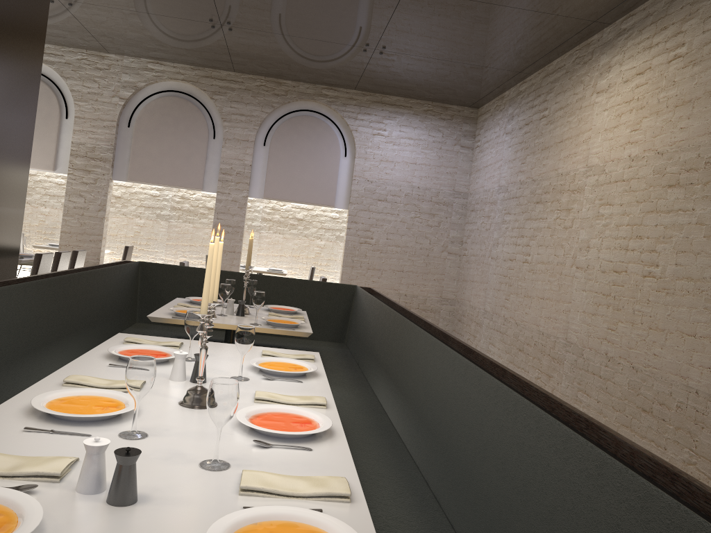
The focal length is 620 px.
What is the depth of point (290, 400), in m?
2.373
